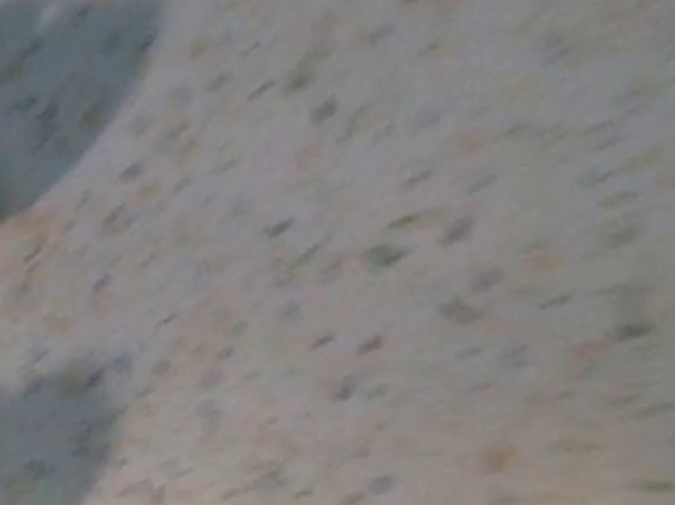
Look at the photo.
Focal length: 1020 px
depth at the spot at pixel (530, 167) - 133mm
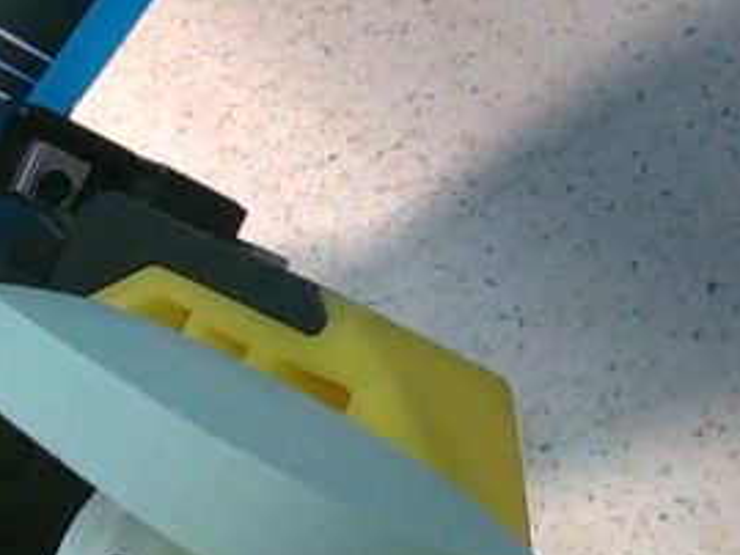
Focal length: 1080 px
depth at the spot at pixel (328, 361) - 120mm
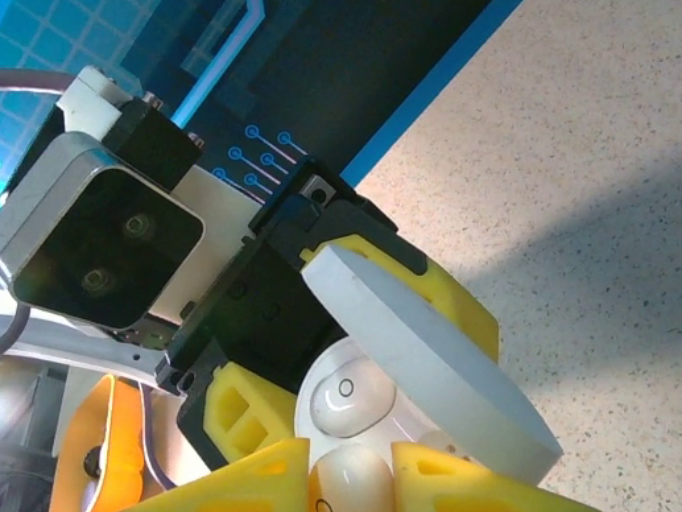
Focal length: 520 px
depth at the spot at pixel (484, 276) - 441mm
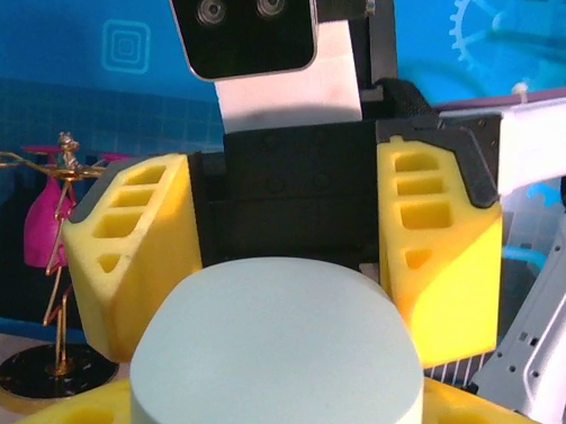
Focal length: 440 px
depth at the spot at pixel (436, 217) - 97mm
